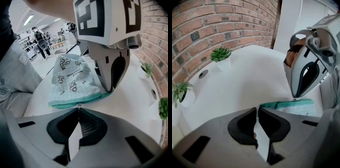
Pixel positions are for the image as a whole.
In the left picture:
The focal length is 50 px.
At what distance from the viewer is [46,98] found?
13.6cm

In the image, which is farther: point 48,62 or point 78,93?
point 48,62

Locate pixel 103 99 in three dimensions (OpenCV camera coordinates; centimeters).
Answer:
(5.8, 4.6, 13.6)

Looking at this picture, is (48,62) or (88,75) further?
(48,62)

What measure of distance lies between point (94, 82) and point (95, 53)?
3.55 inches

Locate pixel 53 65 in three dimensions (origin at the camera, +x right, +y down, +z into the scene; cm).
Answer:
(-112.8, -69.6, 156.9)

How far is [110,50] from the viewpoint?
0.221 ft

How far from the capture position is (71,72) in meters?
0.144

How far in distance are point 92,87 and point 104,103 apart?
0.184 feet

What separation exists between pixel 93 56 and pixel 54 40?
467.1 cm

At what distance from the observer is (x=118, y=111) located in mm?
114

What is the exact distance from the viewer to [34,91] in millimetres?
147

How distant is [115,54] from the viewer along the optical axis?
0.075 meters

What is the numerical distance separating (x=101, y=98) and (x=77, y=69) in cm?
11.2

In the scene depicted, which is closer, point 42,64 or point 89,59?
point 89,59

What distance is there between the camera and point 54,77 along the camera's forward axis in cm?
14.2

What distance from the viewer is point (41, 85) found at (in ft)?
0.538
